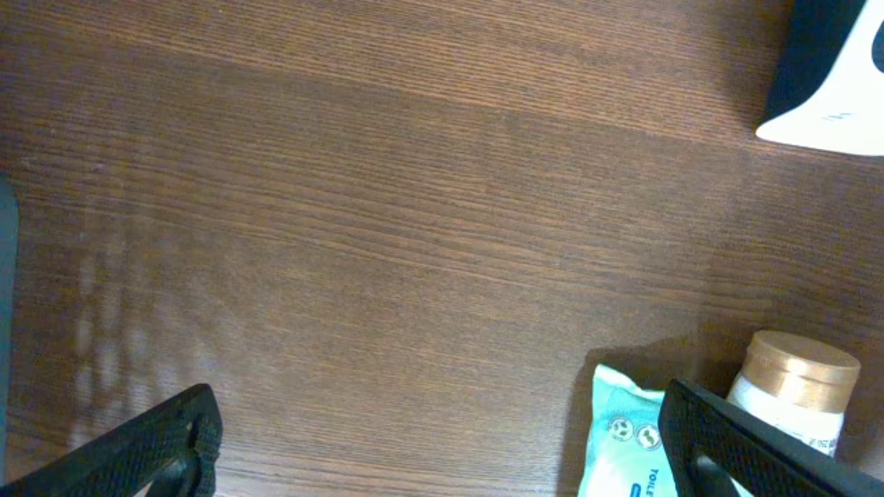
[INFO] the teal wipes pack offset from fingertips: Right: 111 mm / down: 147 mm / forward: 116 mm
[INFO] the white barcode scanner vertical offset from gripper line, tool frame: Up: 56 mm
[INFO] the tan cap horizontal side vs hand: Right
[INFO] side shift to align with the white barcode scanner: Right: 185 mm
[INFO] the tan cap depth along approach from fingertips: 115 mm
